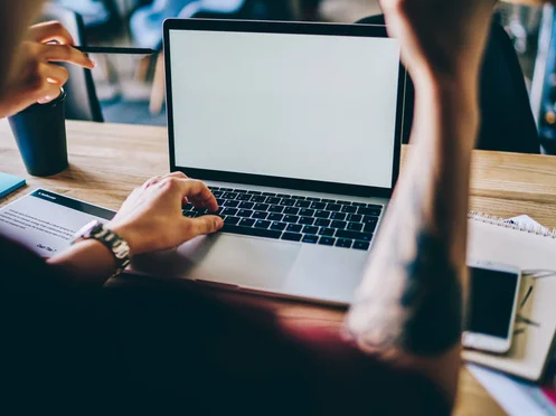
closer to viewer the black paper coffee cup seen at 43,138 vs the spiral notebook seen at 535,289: The spiral notebook.
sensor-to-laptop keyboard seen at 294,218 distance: 41.0 inches.
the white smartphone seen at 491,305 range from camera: 33.9 inches.
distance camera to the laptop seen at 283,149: 43.5 inches.
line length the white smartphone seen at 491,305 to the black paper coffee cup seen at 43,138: 25.1 inches.
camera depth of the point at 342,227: 40.0 inches.
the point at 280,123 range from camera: 43.2 inches.
